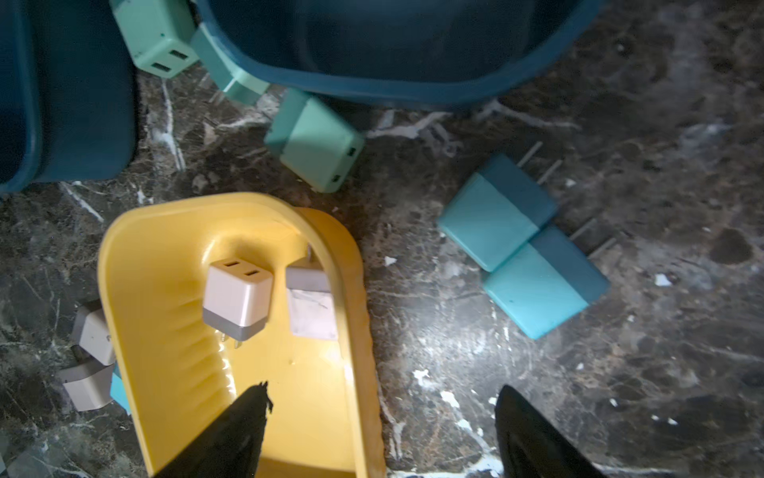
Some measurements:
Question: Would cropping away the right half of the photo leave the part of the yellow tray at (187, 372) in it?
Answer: yes

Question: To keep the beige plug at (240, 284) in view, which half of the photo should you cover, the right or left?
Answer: right

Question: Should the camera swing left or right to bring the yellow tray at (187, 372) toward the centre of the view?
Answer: left

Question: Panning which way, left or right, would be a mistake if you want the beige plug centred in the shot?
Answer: right

